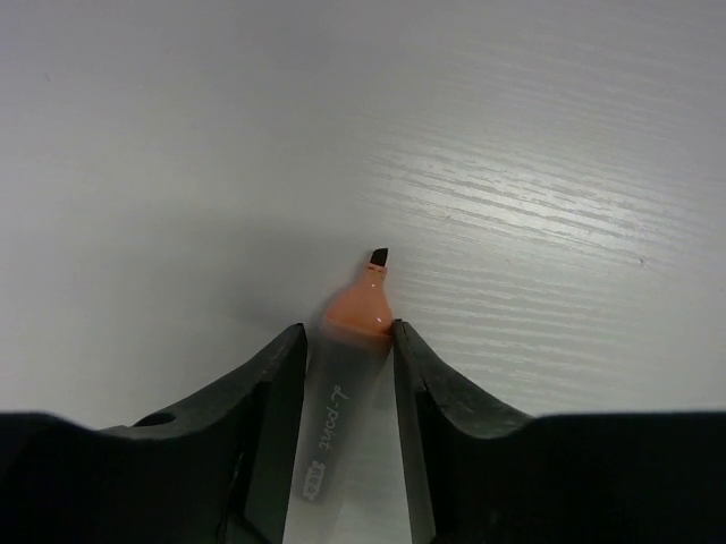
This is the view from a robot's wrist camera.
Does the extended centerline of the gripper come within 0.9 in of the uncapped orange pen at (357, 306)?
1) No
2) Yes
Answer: 2)
